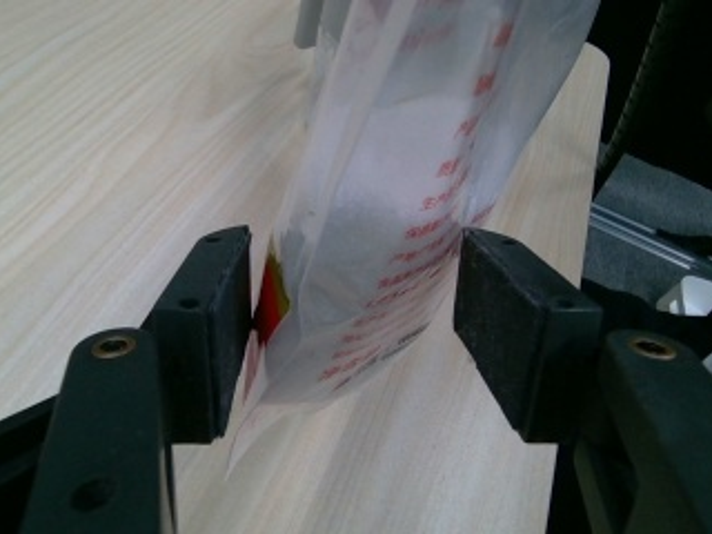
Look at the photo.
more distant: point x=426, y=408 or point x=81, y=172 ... point x=81, y=172
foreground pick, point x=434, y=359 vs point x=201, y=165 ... point x=434, y=359
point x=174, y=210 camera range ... 0.248 m
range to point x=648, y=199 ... 1.390 m
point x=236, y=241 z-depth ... 0.103 m
